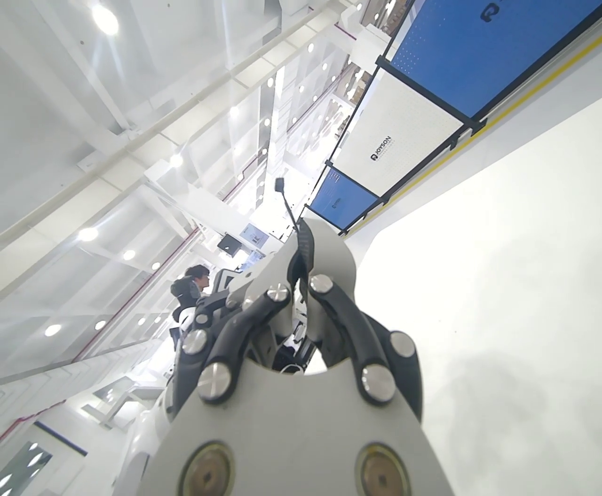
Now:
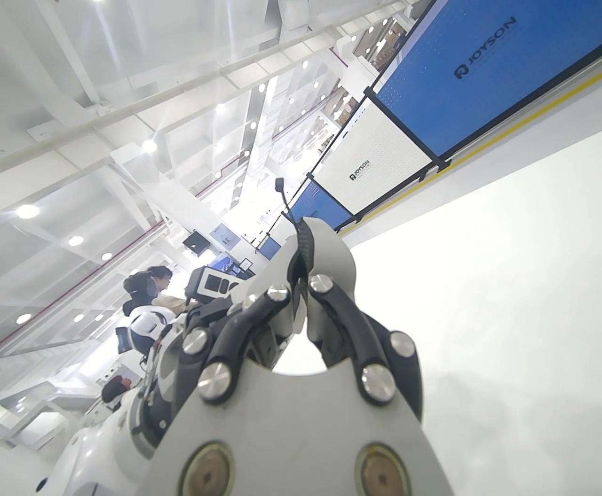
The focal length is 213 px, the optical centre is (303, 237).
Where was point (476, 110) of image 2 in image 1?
[512, 55]
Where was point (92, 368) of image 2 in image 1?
[158, 364]
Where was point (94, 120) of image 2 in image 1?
[127, 144]
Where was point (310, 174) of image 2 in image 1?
[329, 161]
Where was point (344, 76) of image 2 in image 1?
[353, 50]
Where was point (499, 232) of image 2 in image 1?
[547, 193]
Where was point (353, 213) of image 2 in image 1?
[379, 195]
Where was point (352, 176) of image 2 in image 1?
[373, 156]
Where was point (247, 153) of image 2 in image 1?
[265, 151]
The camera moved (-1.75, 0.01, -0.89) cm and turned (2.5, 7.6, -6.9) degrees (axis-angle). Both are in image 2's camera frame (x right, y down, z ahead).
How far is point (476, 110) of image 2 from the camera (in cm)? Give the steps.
Match in image 1: (512, 55)
Lens distortion: small
Without the rotation = (512, 55) rotated by (-2.5, -7.6, 6.9) degrees = (474, 110)
Disparity in x = 474 - 476 = -2 px, too small to triangulate
Depth ≈ 180.5 cm
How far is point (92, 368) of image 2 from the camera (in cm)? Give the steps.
Match in image 1: (158, 364)
Lens distortion: too large to triangulate
Depth ≈ 609.8 cm
